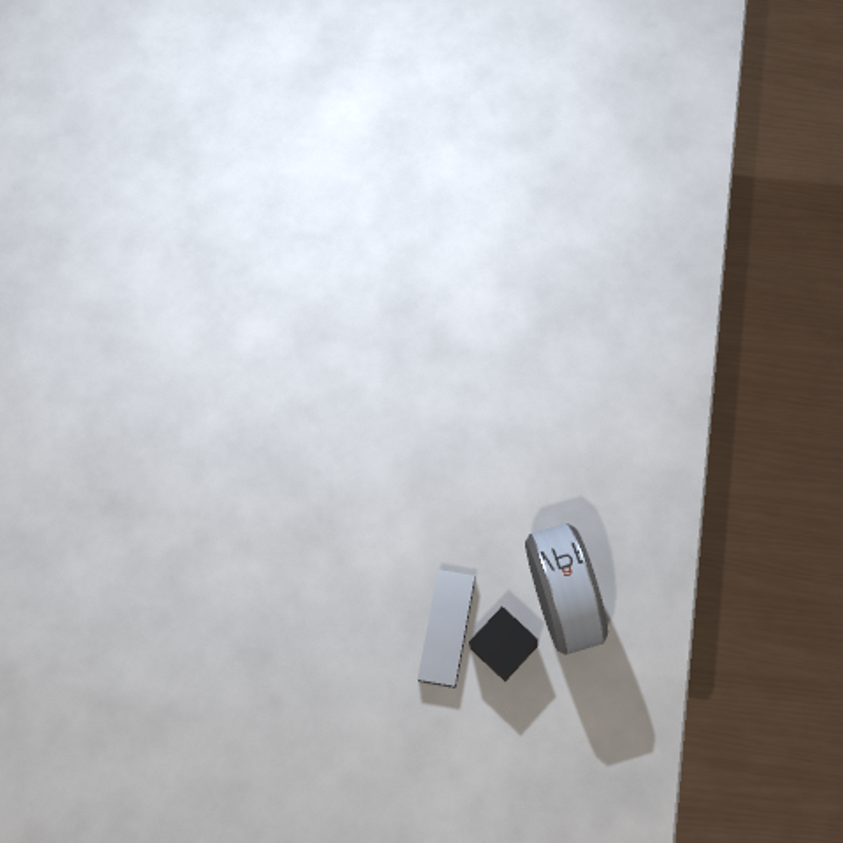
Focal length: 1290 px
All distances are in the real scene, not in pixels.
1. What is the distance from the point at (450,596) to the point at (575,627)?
about 107 mm
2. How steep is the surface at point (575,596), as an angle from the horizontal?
about 19°
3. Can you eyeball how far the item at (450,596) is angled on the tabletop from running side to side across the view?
about 79°
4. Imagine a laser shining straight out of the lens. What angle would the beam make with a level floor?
about 71°
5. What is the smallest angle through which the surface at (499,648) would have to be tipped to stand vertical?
about 90°
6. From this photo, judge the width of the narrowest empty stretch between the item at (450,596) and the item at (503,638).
about 5 mm
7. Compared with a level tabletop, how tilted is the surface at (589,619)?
about 44°
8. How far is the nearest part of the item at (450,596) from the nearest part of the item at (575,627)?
about 39 mm
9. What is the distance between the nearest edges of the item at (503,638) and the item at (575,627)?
about 10 mm
